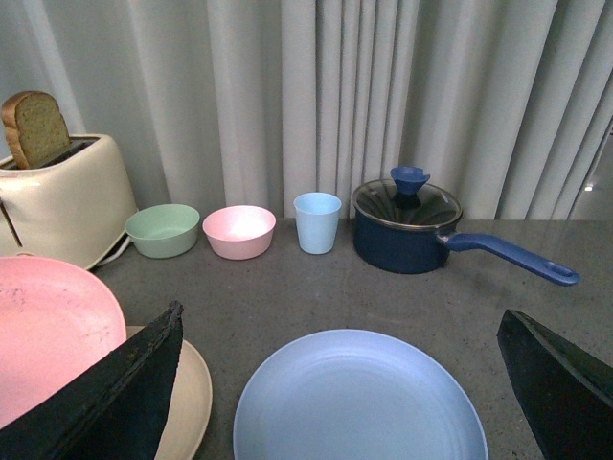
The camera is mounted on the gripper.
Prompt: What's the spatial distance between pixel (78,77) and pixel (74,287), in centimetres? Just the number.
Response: 41.3

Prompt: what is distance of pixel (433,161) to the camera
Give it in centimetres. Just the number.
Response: 66.7

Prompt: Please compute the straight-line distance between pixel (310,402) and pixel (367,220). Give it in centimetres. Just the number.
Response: 27.5

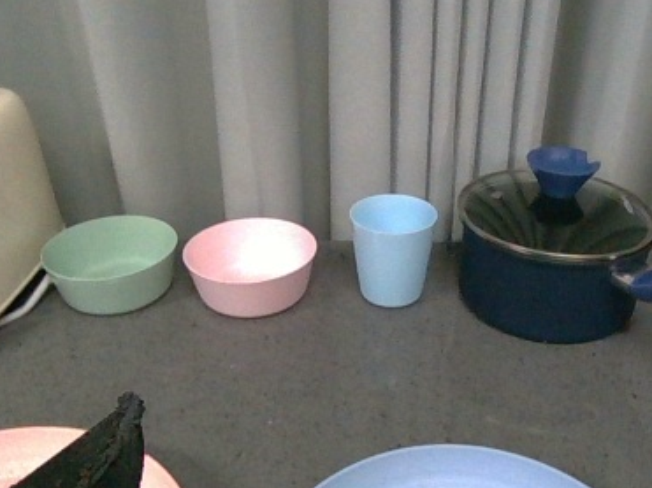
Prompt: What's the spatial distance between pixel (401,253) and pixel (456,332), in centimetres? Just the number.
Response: 8.1

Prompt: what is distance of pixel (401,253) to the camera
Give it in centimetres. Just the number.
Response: 58.0

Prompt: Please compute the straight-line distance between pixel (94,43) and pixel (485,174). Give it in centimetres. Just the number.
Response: 37.7

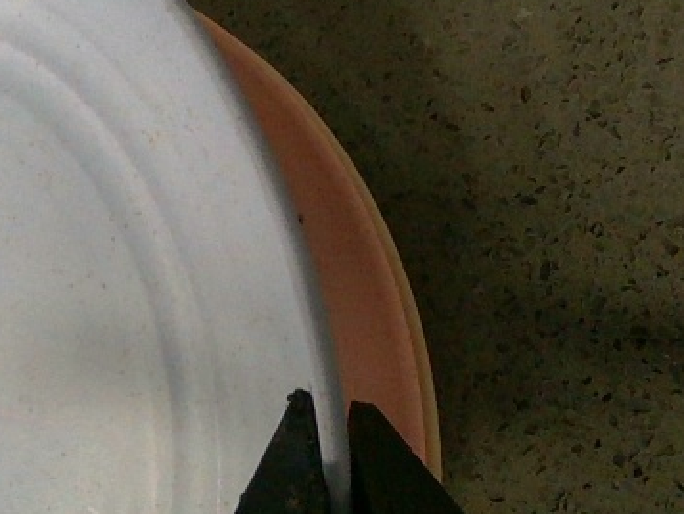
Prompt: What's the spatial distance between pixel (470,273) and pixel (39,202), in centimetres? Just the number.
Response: 8.7

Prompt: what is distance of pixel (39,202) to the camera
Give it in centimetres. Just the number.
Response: 12.8

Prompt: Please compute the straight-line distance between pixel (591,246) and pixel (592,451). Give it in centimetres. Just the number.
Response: 3.9

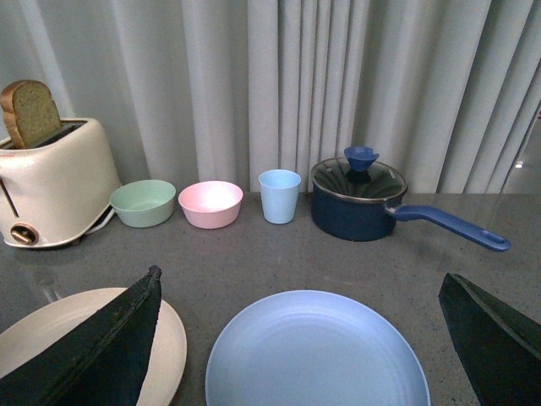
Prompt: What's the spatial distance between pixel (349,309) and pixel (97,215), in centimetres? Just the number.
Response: 45.3

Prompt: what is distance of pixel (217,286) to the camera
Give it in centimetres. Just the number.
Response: 48.0

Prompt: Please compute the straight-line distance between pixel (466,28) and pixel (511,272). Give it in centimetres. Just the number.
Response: 40.1

